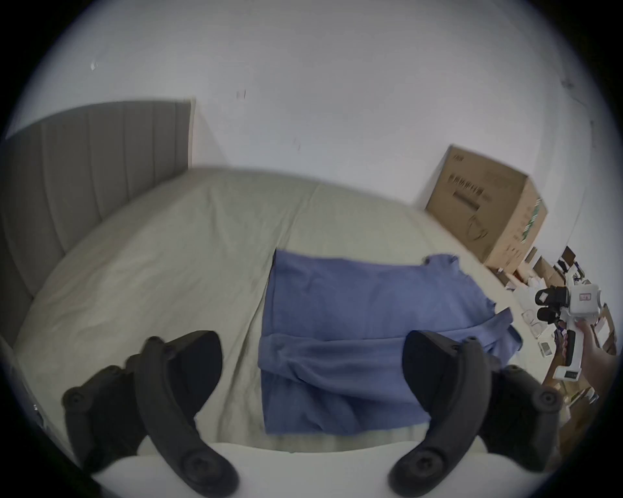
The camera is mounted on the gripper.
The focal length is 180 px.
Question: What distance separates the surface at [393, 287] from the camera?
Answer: 35.3 centimetres.

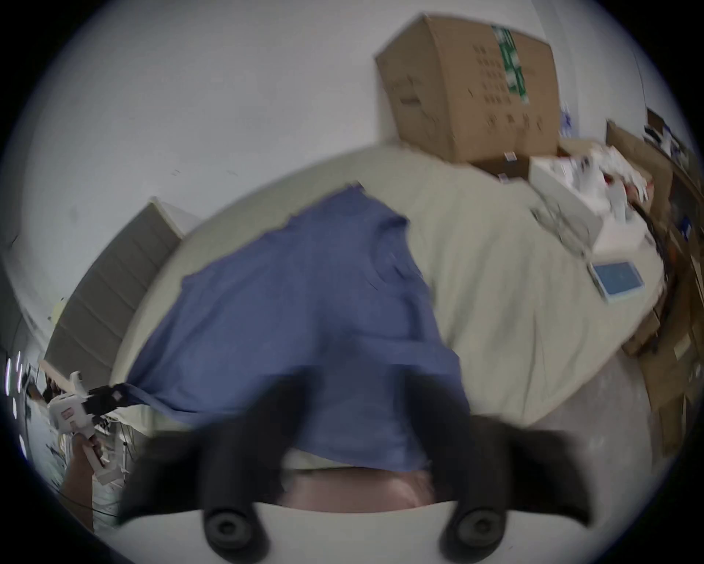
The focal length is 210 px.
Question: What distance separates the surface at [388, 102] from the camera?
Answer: 79.5 centimetres.

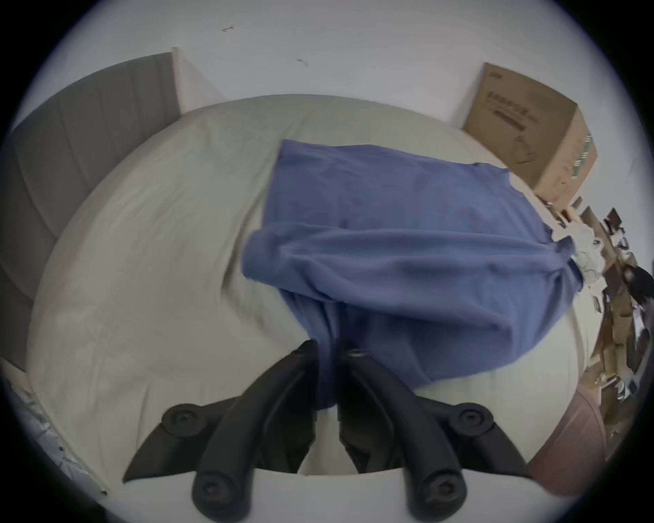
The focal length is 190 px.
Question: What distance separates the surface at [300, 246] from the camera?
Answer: 15.5 centimetres.

